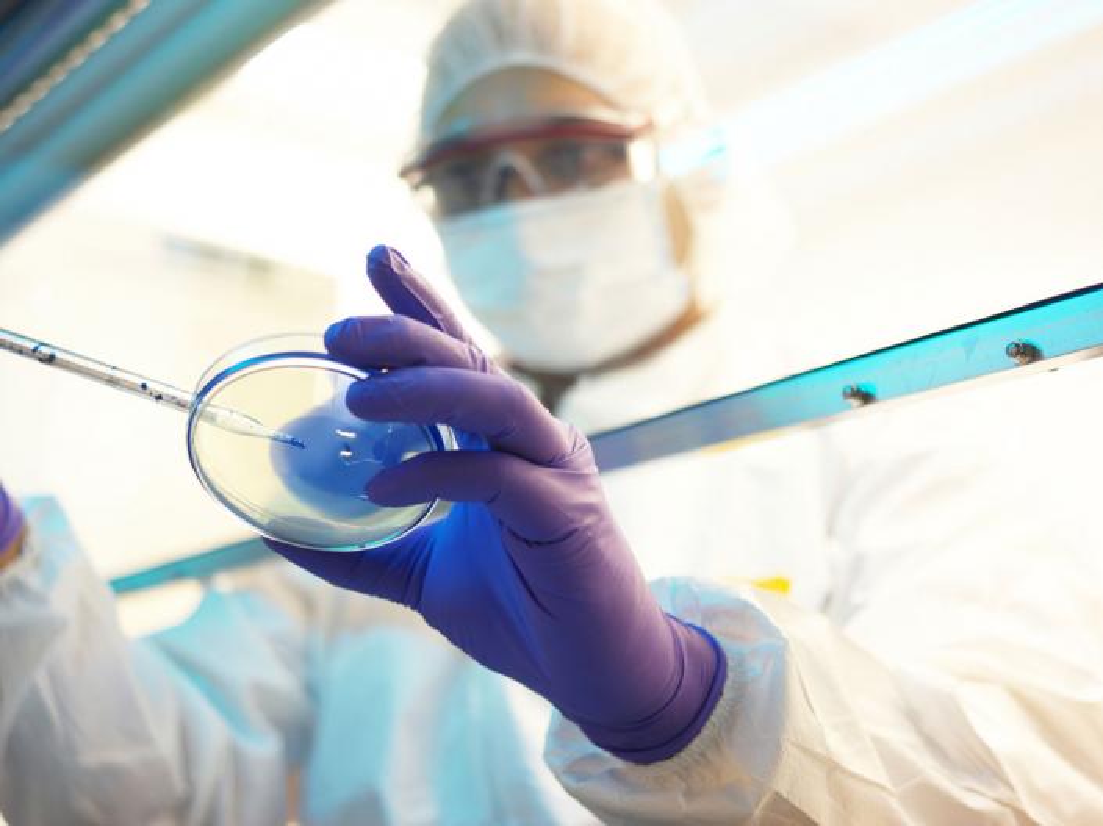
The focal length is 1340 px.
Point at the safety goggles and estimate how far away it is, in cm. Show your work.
Location: (529, 160)
Edge pixels: (404, 179), (651, 141)
Size in pixels = √((651 - 404)² + (179 - 141)²) = 250 px
True size ≈ 14.1 cm
Distance = focal length · true size / size in pixels = 1340 · 14.1 / 250 = 75.6 cm
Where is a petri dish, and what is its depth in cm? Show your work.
Location: (316, 448)
Edge pixels: (204, 376), (413, 526)
Size in pixels = √((413 - 204)² + (526 - 376)²) = 257 px
True size ≈ 9.1 cm
Distance = focal length · true size / size in pixels = 1340 · 9.1 / 257 = 47.4 cm
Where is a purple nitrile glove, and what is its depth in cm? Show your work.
Location: (513, 534)
Edge pixels: (368, 257), (668, 754)
Size in pixels = √((668 - 368)² + (754 - 257)²) = 581 px
True size ≈ 21.2 cm
Distance = focal length · true size / size in pixels = 1340 · 21.2 / 581 = 48.9 cm
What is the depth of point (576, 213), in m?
0.746
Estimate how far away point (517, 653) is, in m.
0.526
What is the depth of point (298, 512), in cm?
47.3
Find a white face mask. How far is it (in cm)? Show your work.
Location: (568, 272)
Edge pixels: (452, 272), (687, 279)
Size in pixels = √((687 - 452)² + (279 - 272)²) = 235 px
True size ≈ 13.4 cm
Distance = focal length · true size / size in pixels = 1340 · 13.4 / 235 = 76.4 cm
